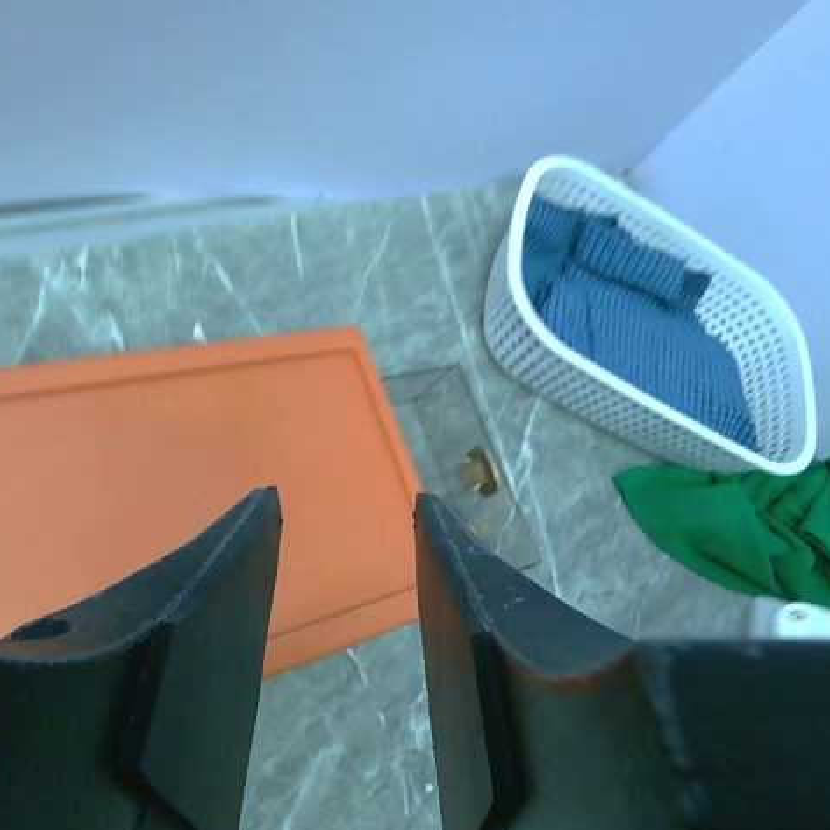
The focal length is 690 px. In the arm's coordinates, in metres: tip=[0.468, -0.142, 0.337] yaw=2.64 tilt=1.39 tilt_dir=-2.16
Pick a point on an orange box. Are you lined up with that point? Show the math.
Orange box: at (50, 478)
Where the gripper would land if lowered straight down: (145, 681)
Gap right in the picture ≈ -0.069 m
Gap up in the picture ≈ 0.061 m
Picture right, in the arm's axes = (cos(yaw), sin(yaw)) = (cos(2.64), sin(2.64)) = (-0.877, 0.481)
Picture up, in the arm's axes = (-sin(yaw), cos(yaw)) = (-0.481, -0.877)
Move = gap right × picture right + gap up × picture up = -0.069 × (-0.877, 0.481) + 0.061 × (-0.481, -0.877) = (0.031, -0.087) m
Target = tip + move = (0.468, -0.142) + (0.031, -0.087) = (0.499, -0.229) m
Distance to move = √(0.031² + (-0.087)²) = 0.092 m
Lined up (within 0.02 m)? 0.092 ≥ 0.02, so no
